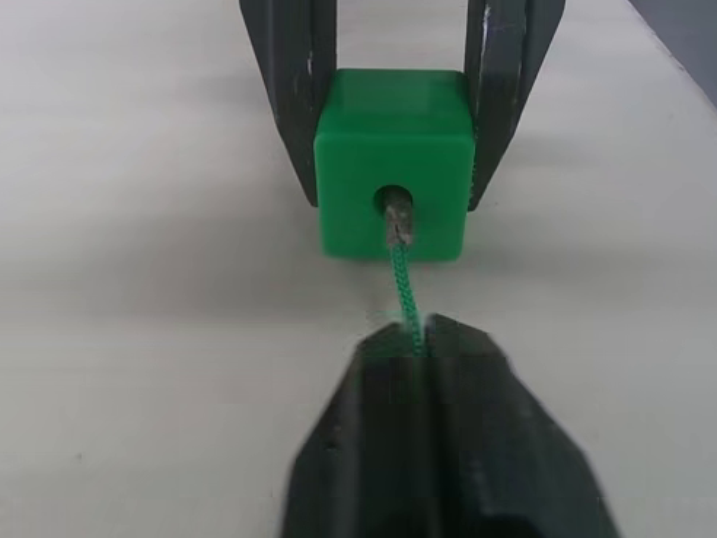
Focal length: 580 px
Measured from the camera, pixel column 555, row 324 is 110 mm away.
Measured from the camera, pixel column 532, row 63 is 104 mm away.
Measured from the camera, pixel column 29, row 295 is 117 mm away.
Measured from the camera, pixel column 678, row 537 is 83 mm away.
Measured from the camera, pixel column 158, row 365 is 104 mm away.
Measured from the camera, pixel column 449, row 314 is 113 mm away.
